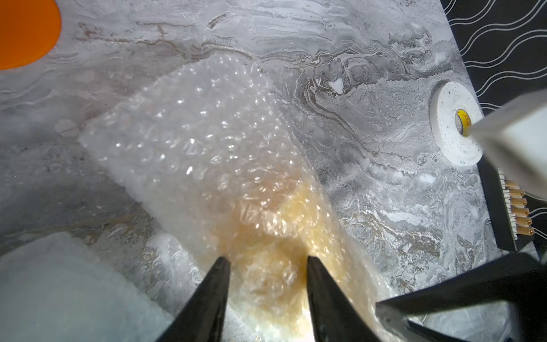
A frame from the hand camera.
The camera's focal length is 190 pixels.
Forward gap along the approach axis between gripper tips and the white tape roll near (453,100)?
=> 0.240 metres
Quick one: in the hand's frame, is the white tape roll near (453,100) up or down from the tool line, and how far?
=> 0.037 metres up
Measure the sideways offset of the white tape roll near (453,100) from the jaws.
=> 0.281 metres to the right
